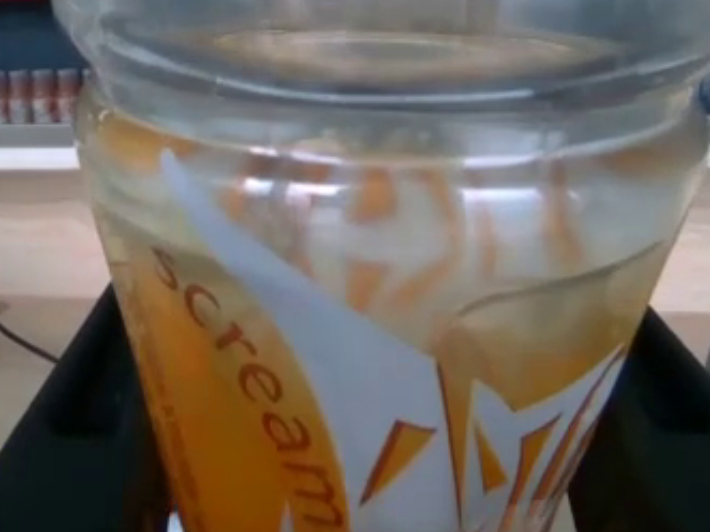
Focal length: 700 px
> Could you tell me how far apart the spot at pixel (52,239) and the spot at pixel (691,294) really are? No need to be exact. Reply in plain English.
Straight-line distance, the spot at pixel (52,239) to the spot at pixel (691,294): 57 cm.
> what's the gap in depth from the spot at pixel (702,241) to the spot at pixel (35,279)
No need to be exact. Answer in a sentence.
Along the optical axis, the spot at pixel (35,279) is offset behind the spot at pixel (702,241) by 9 cm.
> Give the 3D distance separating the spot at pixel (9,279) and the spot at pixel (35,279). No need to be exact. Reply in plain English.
Straight-line distance, the spot at pixel (9,279) to the spot at pixel (35,279): 3 cm.
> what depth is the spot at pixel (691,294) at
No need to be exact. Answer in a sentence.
In this image, the depth of the spot at pixel (691,294) is roughly 60 cm.
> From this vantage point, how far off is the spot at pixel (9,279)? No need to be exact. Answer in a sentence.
The distance between the lens and the spot at pixel (9,279) is 67 cm.
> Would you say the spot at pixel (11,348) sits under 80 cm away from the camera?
yes
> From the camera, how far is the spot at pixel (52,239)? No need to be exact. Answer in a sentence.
The distance between the lens and the spot at pixel (52,239) is 64 cm.
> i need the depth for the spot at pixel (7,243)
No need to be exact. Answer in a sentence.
In this image, the depth of the spot at pixel (7,243) is roughly 65 cm.
